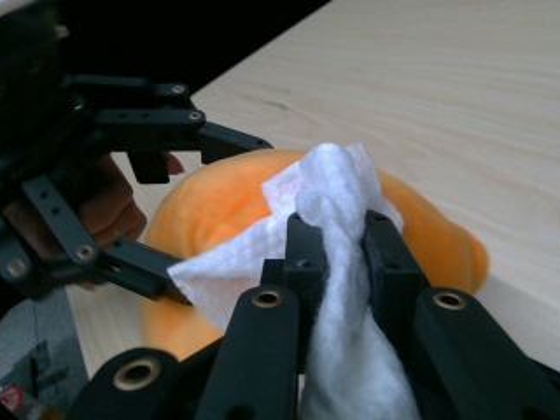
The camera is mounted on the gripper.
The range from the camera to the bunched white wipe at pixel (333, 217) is nine centimetres.
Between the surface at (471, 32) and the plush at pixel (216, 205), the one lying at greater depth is the surface at (471, 32).
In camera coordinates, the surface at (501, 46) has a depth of thirty-two centimetres.
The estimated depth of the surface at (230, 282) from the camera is eleven centimetres.
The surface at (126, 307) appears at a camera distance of twenty-seven centimetres.
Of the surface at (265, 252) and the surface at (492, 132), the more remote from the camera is the surface at (492, 132).
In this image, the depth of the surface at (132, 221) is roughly twenty-two centimetres.
